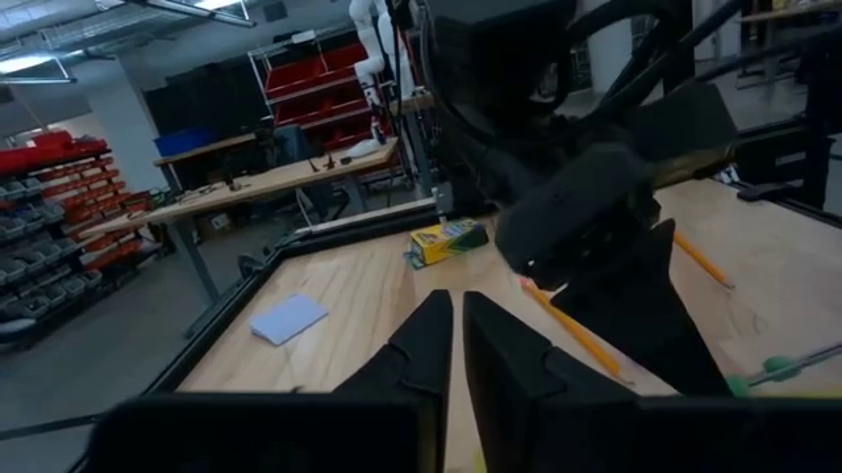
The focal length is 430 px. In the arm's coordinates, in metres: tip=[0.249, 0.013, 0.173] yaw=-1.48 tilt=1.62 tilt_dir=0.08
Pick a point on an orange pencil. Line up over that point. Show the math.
Orange pencil: at (691, 250)
Where the gripper would land: below the image
Gap right in the image ≈ 0.247 m
Gap up in the image ≈ 0.339 m
Image right, in the arm's axes = (cos(yaw), sin(yaw)) = (cos(-1.48), sin(-1.48)) = (0.091, -0.996)
Image up, in the arm's axes = (-sin(yaw), cos(yaw)) = (0.996, 0.091)
Move = gap right · image right + gap up · image up = 0.247 · (0.091, -0.996) + 0.339 · (0.996, 0.091) = (0.360, -0.215) m
Target = tip + move = (0.249, 0.013) + (0.360, -0.215) = (0.609, -0.202) m
Distance to move = √(0.360² + (-0.215)²) = 0.419 m
Lined up before the move (within 0.02 m)? 0.419 ≥ 0.02, so no
